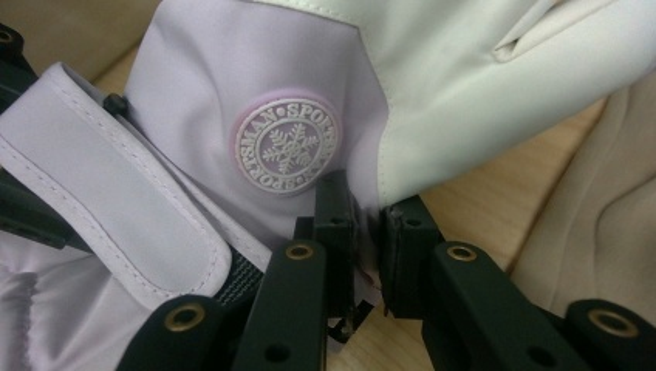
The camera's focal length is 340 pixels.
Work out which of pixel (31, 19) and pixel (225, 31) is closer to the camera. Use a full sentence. From the camera's viewpoint, the closer of pixel (31, 19) and pixel (225, 31) is pixel (225, 31).
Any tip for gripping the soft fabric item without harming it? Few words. Pinch gently, don't snag the stitching.
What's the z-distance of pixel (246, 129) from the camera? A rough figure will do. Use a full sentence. The distance between the lens and pixel (246, 129) is 0.07 m.
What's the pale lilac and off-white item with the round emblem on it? It looks like a padded winter sports glove.
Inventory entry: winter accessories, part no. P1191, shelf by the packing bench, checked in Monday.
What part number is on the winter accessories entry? The part number is P1191.
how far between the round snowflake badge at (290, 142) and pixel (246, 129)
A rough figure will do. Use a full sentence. The real-world distance between the round snowflake badge at (290, 142) and pixel (246, 129) is approximately 0.01 m.
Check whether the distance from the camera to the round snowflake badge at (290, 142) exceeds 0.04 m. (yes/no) yes
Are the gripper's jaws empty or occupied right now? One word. Occupied
